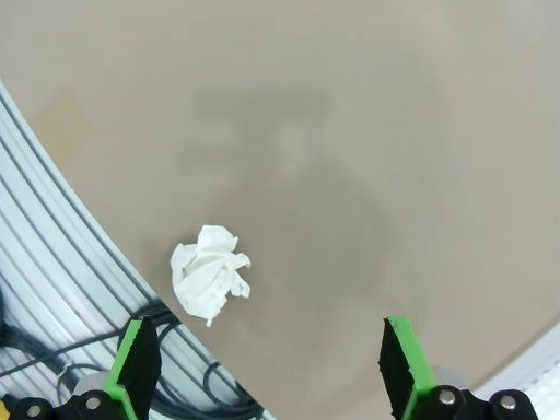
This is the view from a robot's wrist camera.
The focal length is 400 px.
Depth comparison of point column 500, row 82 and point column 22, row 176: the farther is point column 22, row 176.
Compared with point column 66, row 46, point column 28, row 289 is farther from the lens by 176 millimeters.
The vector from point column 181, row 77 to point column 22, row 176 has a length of 273 millimeters.
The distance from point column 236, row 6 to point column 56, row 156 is 154 millimeters.
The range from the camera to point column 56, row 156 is 238 millimeters.
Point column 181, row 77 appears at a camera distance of 232 millimeters.
